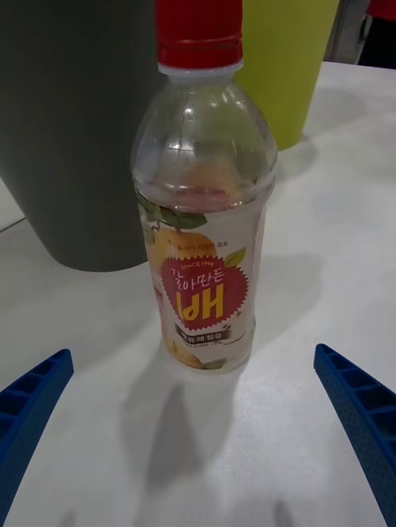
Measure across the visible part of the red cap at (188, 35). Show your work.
Actual span ≈ 2.9 cm
Edge pixels: (157, 35), (241, 35)
Span in the image = 241 - 157 = 84 px
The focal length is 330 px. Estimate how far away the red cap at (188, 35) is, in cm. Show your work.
Distance = focal length · actual span / span in the image = 330 · 2.9 / 84 = 11.4 cm
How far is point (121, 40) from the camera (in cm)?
18.3
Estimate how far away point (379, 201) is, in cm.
37.2
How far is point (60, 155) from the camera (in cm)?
22.0
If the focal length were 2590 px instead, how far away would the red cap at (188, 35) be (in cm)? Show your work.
Distance = focal length · actual span / span in the image = 2590 · 2.9 / 84 = 89.4 cm
